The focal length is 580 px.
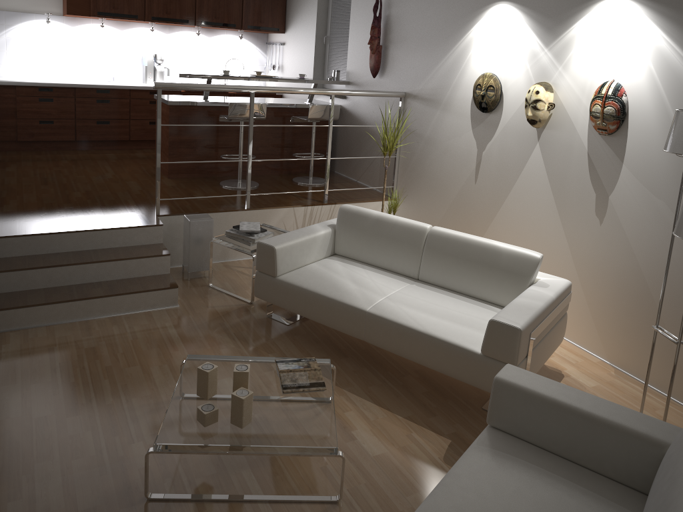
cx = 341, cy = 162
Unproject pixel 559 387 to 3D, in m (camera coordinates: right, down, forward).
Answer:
(0.86, 0.88, 2.29)

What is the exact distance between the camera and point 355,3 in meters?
6.35

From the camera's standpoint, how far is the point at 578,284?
12.8ft

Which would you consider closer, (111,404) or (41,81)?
(111,404)

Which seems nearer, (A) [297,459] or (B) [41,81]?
(A) [297,459]

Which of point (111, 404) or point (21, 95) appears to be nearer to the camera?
point (111, 404)

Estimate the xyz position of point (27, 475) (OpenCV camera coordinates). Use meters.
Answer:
(-1.31, 1.30, 2.43)

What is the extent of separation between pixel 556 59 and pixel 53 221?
3.79 metres

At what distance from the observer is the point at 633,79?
3.50 m

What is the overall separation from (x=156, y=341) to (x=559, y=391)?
2.38 meters

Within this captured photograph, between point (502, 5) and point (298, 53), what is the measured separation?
369cm

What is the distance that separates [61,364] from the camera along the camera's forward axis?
128 inches

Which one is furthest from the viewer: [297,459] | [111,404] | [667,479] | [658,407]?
[658,407]

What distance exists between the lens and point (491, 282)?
352 centimetres

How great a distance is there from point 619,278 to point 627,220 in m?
0.37

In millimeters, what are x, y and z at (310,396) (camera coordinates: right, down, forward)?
(-143, 1077, 2689)

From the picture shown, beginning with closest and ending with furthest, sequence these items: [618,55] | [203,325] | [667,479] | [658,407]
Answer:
[667,479] < [658,407] < [618,55] < [203,325]

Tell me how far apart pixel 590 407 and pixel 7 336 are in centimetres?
323

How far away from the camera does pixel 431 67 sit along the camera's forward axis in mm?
5202

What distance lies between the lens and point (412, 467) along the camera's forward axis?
263 centimetres

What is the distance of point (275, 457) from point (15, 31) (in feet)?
21.0

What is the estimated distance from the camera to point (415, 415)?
9.90ft

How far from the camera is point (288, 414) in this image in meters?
2.54
